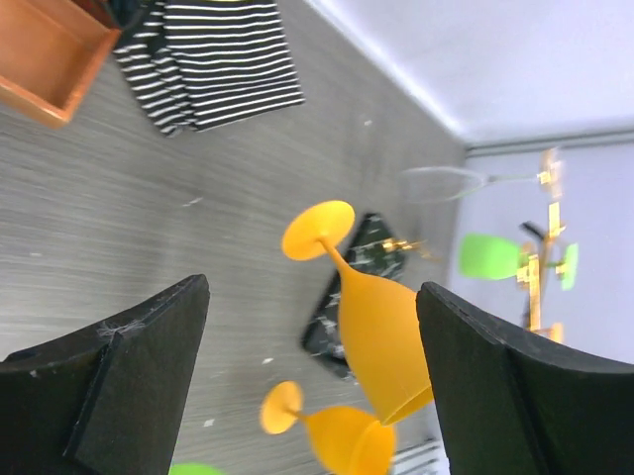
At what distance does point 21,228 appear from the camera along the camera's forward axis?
332 mm

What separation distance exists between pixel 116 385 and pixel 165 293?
4.1 cm

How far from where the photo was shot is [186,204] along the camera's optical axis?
1.447ft

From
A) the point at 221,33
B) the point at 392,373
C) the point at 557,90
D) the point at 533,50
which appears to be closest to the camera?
the point at 392,373

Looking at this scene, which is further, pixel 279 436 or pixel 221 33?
pixel 279 436

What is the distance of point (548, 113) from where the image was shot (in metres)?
0.785

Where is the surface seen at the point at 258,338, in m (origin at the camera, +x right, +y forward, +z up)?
(-0.080, 0.524, -0.134)

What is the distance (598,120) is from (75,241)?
0.930 metres

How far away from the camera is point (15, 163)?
0.327 meters

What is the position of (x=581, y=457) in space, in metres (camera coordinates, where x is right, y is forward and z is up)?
(0.042, 0.062, -0.035)

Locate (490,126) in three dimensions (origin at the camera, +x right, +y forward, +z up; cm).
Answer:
(39.8, 88.5, 26.0)

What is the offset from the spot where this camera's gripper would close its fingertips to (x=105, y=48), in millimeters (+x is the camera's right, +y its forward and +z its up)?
(-180, 181, 181)

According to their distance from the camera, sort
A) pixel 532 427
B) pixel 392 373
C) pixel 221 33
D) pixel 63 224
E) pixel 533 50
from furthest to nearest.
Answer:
pixel 533 50, pixel 221 33, pixel 63 224, pixel 392 373, pixel 532 427

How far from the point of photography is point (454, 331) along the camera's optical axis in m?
0.108

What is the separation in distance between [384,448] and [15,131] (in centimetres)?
50.2

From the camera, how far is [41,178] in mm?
341

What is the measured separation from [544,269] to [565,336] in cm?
37.9

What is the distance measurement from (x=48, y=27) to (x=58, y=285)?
228 mm

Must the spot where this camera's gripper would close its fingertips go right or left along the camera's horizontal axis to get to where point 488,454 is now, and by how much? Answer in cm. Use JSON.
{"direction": "right", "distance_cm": 4.1}

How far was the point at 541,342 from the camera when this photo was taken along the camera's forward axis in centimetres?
8.4

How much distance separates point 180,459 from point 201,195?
1.020 feet

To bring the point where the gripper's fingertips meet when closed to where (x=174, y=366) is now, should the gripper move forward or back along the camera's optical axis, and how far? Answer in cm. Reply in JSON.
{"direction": "back", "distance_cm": 3.6}

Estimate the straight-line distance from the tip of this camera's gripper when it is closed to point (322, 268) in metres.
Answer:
0.459

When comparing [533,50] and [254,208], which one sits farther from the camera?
[533,50]

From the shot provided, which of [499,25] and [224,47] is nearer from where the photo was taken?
[224,47]

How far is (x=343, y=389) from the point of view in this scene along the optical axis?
2.164ft

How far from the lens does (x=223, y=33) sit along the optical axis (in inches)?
17.52
